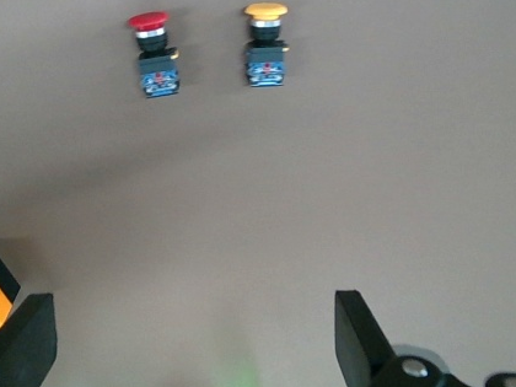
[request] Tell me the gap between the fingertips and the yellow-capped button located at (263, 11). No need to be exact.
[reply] Roughly 33 centimetres.
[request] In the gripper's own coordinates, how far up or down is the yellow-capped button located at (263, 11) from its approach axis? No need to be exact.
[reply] 13 centimetres up.
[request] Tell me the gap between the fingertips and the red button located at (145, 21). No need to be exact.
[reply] Roughly 33 centimetres.
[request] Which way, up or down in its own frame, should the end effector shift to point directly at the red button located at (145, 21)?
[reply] Up.
